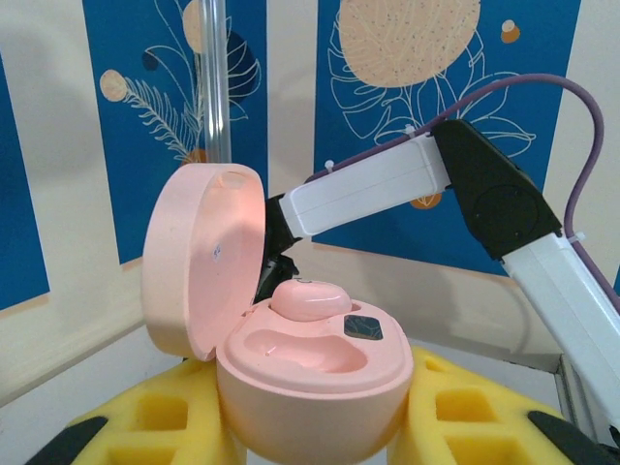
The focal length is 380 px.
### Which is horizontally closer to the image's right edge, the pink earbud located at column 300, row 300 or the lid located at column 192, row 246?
the pink earbud

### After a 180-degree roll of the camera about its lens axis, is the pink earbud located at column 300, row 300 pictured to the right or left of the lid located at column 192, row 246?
left

